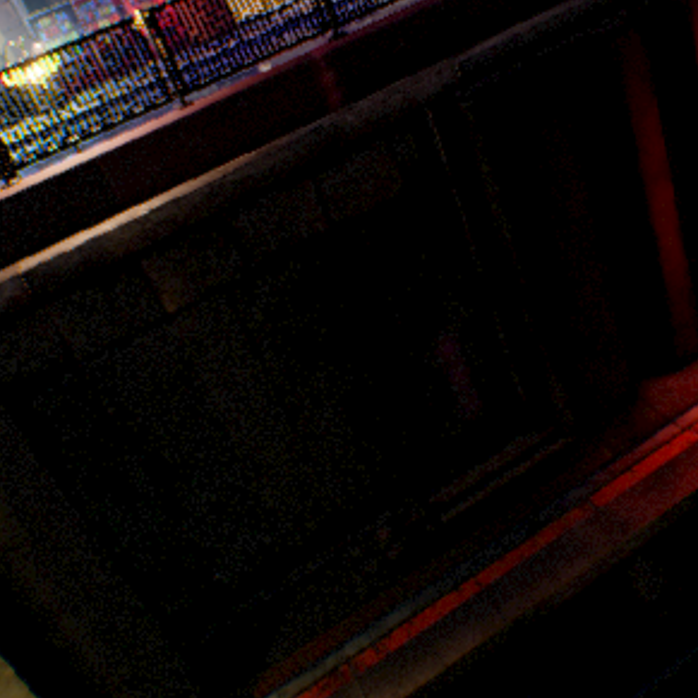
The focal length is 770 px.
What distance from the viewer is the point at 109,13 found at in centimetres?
1816

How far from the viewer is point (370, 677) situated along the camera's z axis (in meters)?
11.0

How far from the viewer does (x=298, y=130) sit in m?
9.72

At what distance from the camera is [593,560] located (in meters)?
11.0

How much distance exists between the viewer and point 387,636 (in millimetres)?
11314

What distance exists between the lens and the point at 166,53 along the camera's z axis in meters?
9.36

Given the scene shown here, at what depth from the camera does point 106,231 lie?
30.0 feet

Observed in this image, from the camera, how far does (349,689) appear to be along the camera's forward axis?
36.0 feet

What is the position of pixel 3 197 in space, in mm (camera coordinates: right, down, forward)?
(-4005, -1843, 8966)

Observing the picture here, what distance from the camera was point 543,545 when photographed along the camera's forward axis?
1143cm
